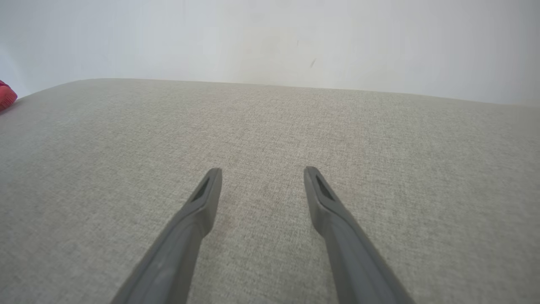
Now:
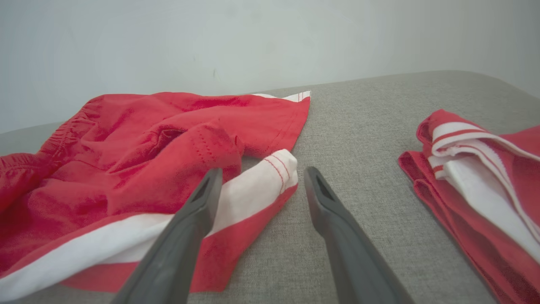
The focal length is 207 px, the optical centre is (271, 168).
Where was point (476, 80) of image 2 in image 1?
out of view
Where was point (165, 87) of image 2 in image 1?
[259, 62]
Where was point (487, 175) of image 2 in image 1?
out of view
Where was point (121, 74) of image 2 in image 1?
[219, 38]
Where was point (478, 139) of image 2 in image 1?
out of view
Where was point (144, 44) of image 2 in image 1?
[253, 9]
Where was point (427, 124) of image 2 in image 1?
out of view
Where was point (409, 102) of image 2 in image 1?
out of view
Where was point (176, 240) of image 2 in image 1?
on the gripper
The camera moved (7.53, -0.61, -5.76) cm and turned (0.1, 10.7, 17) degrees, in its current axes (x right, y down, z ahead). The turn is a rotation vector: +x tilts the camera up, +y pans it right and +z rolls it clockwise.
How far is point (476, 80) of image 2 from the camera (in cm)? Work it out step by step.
In image 1: out of view, so can't triangulate
Depth by eye ≈ 28.7 cm
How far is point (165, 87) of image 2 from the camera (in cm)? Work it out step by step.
In image 1: (259, 62)
Lens distortion: small
Corrected for the turn = (259, 62) rotated by (-0.1, -10.7, -17) degrees = (188, 72)
Parallax in x = 188 - 165 = 23 px
Pixels from centre = 188 - 271 = -83 px
Depth = (focal length * move right - pixels from centre * move ahead) / parallax = (207 * 7.53 - (-83) * (-5.76)) / 23 = (1558.71 - 478.08) / 23 = 1080.63 / 23 = 47.0 cm
